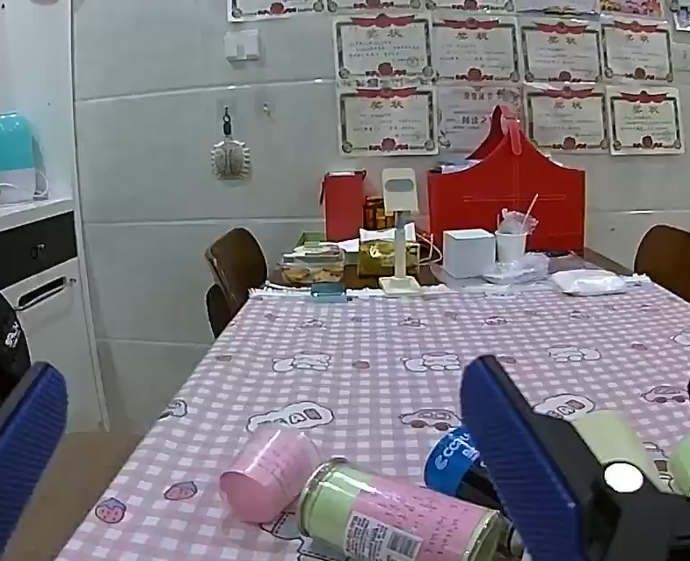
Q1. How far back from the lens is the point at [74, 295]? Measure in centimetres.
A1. Maybe 154.7 centimetres.

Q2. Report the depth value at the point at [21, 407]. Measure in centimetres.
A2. Looks like 8.9 centimetres.

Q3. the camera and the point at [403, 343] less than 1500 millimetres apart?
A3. yes

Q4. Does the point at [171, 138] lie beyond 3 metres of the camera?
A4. no

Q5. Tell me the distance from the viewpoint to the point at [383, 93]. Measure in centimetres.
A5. The point at [383, 93] sits about 145.2 centimetres away.

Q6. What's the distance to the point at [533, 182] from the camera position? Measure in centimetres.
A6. Approximately 129.6 centimetres.

